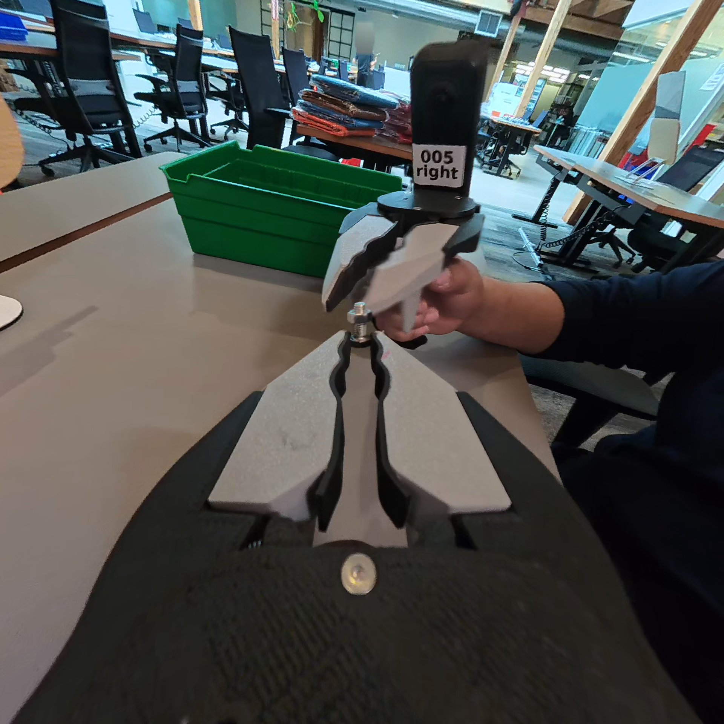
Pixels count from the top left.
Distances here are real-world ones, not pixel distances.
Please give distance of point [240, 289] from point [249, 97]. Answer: It comes to 80.4 in.
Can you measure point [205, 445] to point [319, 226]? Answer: Around 13.5 in, point to point.
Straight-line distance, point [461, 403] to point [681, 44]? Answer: About 194.7 in apart.
